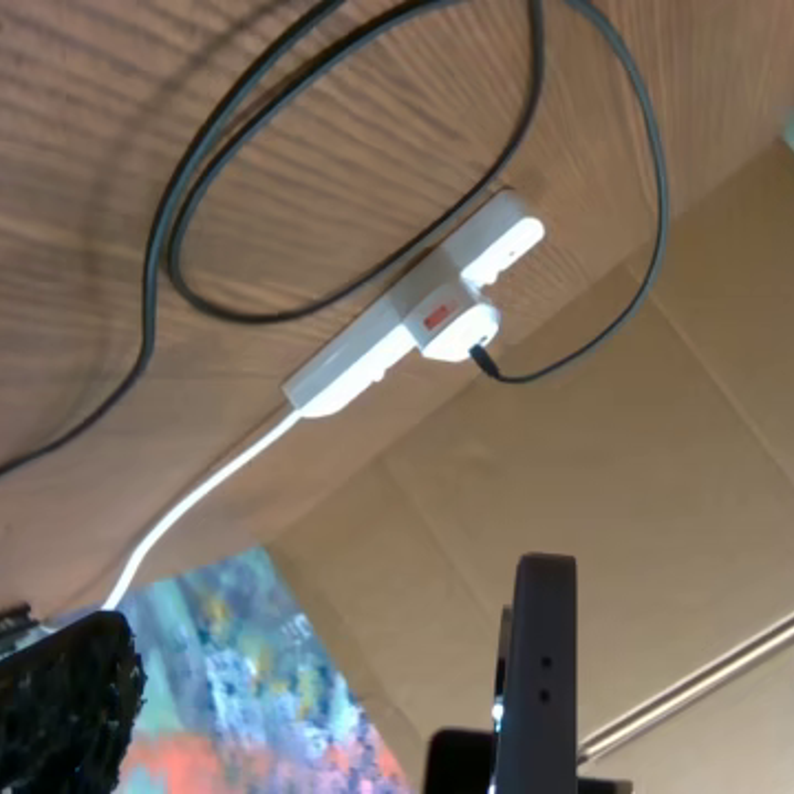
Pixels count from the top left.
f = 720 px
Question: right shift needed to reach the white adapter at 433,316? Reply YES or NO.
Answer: NO

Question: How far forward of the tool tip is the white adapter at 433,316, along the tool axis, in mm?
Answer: The white adapter at 433,316: 347 mm.

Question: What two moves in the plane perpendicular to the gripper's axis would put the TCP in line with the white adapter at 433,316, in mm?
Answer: Move the gripper 36 mm to the left and 77 mm down.

